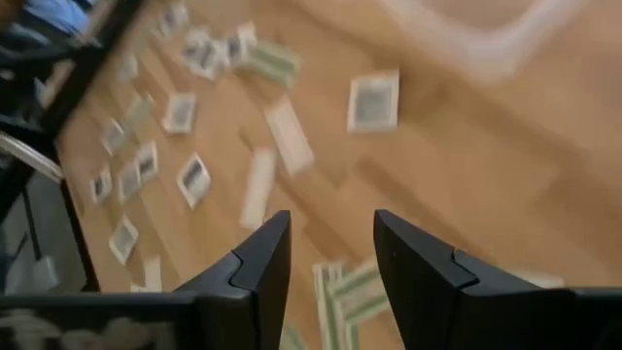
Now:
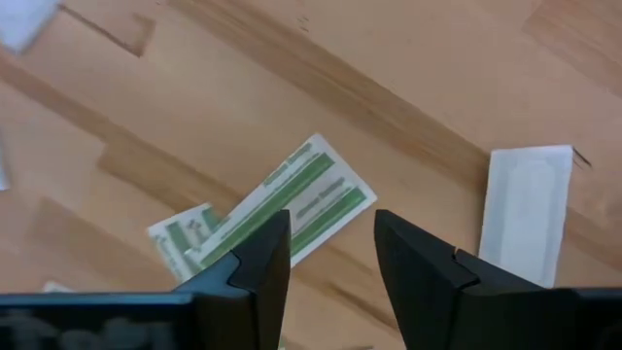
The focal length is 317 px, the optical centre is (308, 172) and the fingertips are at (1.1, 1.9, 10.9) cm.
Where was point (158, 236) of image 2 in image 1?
[316, 272]
